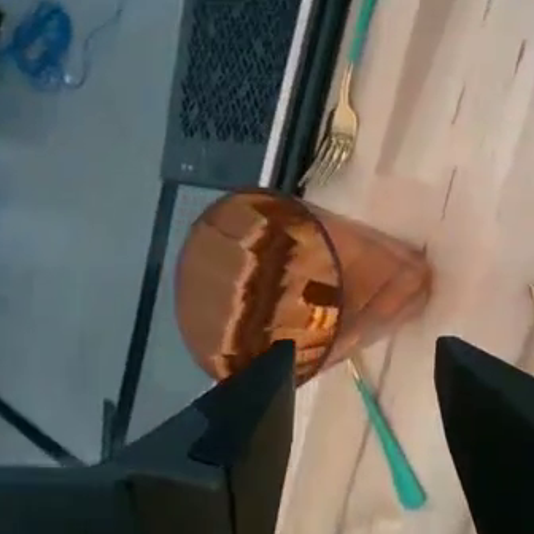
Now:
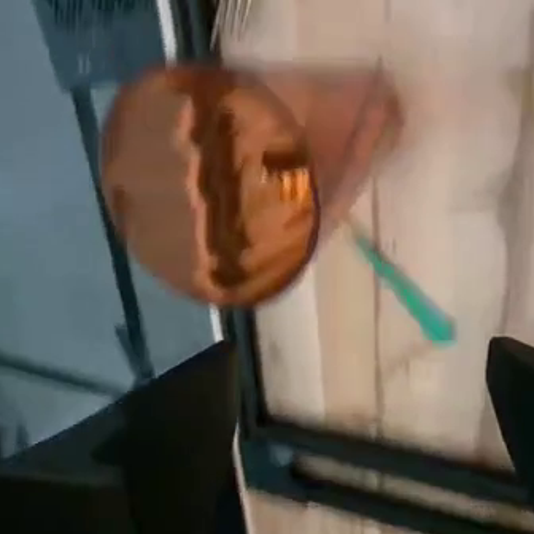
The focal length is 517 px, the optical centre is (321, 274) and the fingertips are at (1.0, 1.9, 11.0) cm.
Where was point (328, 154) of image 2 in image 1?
[357, 299]
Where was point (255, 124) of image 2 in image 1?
[310, 256]
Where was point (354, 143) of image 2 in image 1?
[382, 297]
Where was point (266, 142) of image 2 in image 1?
[314, 273]
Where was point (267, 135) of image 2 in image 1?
[317, 268]
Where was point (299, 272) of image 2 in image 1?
[301, 380]
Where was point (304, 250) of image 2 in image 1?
[310, 366]
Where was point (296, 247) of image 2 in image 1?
[304, 363]
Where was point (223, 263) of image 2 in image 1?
[240, 355]
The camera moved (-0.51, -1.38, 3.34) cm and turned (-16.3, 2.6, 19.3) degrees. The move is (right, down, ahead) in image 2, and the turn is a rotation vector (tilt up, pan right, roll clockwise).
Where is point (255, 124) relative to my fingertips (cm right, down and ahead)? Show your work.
Match in image 1: (310, 256)
Lens distortion: small
Without the rotation = (310, 256) rotated by (16.3, -2.6, -19.3) degrees = (254, 115)
Disparity in y = 115 − 124 = -9 px, too small to triangulate
Estimated depth ≈ 16.2 cm
Right of the camera = (x − centre x) × depth ÷ focal length = (255 − 321) × 16.2 ÷ 517 = -2.1 cm
Down from the camera = (y − centre y) × depth ÷ focal length = (124 − 274) × 16.2 ÷ 517 = -4.7 cm
Offset = (right, down, depth) − fingertips = (-2.1, -4.7, 16.2) − (1.0, 1.9, 11.0) = (-3.1, -6.6, 5.2) cm
If I closed now, would that point be between the fingertips? no
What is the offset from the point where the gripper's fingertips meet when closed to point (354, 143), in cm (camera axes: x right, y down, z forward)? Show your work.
Match in image 1: (382, 297)
Lens distortion: small
Without the rotation = (382, 297) rotated by (16.3, -2.6, -19.3) degrees = (339, 132)
Disparity in x = 339 − 354 = -15 px
Pixels from centre = 339 − 321 = 18 px
Depth = (focal length × move right − pixels from centre × move ahead) ÷ disparity = (517 × (-0.51) − 18 × 3.34) ÷ (-15) = (-263.67 − 60.12) ÷ (-15) = -323.79 ÷ (-15) = 21.6 cm
Right of the camera = (x − centre x) × depth ÷ focal length = (354 − 321) × 21.6 ÷ 517 = 1.4 cm
Down from the camera = (y − centre y) × depth ÷ focal length = (143 − 274) × 21.6 ÷ 517 = -5.5 cm
Offset = (right, down, depth) − fingertips = (1.4, -5.5, 21.6) − (1.0, 1.9, 11.0) = (0.4, -7.4, 10.6) cm
If I closed now, would that point be between the fingertips? no
